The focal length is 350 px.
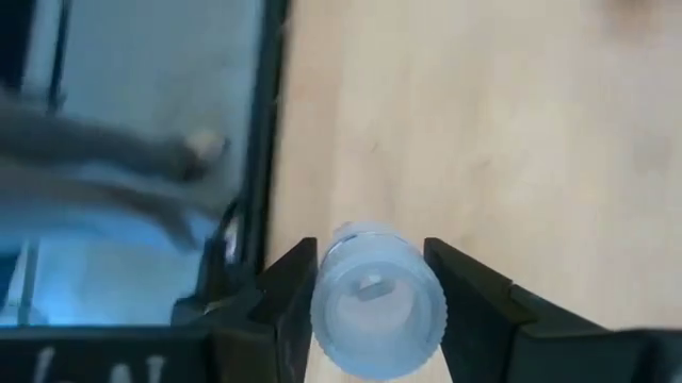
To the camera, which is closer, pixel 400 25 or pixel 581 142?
pixel 581 142

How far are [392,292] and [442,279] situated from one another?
0.047 feet

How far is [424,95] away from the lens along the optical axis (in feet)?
0.76

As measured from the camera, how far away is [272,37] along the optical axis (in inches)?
10.84

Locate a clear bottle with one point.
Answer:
(378, 301)

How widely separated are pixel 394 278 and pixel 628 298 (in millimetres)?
179

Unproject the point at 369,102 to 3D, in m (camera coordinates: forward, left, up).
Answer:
(0.244, -0.020, 0.061)

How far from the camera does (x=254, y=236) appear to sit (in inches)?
10.47

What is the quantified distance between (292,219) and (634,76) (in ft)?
0.76

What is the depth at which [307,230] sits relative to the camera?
0.835 feet

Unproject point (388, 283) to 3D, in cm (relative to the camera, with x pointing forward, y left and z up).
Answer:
(8.3, -1.1, -2.3)

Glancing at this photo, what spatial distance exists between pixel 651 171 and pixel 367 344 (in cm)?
19.8

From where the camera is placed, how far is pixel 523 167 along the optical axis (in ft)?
0.68

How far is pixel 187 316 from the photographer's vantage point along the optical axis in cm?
21.7

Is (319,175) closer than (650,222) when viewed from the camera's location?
No

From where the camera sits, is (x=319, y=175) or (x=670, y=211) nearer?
(x=670, y=211)

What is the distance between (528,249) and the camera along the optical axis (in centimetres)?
20.2

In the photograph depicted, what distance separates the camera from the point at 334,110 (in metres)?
0.25
